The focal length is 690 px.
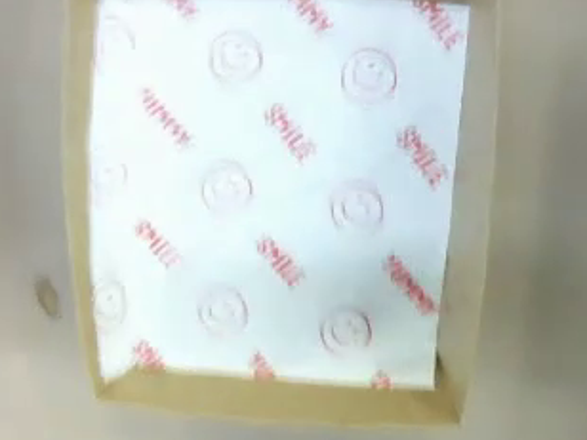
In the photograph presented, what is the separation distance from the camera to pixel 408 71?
0.219m

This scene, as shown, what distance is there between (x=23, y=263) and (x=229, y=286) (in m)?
0.086

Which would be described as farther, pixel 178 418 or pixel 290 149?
pixel 178 418

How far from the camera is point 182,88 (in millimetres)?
233

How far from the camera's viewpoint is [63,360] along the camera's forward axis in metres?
0.269

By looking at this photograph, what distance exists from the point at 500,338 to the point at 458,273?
0.096 ft

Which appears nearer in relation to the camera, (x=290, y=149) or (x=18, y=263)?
(x=290, y=149)

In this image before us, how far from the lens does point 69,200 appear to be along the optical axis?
0.774 feet

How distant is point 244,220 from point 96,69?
0.076 metres

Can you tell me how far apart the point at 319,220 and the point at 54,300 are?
112 millimetres

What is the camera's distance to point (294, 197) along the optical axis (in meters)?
0.236

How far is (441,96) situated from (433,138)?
1.4cm

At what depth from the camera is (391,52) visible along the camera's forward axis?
218 mm

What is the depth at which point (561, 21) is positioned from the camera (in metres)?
0.208

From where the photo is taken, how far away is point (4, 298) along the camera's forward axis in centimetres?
26.7

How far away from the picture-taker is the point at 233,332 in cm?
25.1

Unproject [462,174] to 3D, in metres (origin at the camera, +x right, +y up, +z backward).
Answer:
(0.055, 0.016, -0.224)

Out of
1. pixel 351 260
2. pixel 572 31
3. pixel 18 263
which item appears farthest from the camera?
pixel 18 263

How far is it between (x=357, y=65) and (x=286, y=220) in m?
0.058

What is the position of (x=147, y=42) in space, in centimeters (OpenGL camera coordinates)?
(-5.1, 6.2, -23.2)

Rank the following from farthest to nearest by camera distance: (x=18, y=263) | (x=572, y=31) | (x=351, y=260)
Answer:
1. (x=18, y=263)
2. (x=351, y=260)
3. (x=572, y=31)

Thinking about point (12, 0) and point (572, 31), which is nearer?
point (572, 31)

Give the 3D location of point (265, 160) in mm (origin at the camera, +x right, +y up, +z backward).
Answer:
(-10, 20, -234)
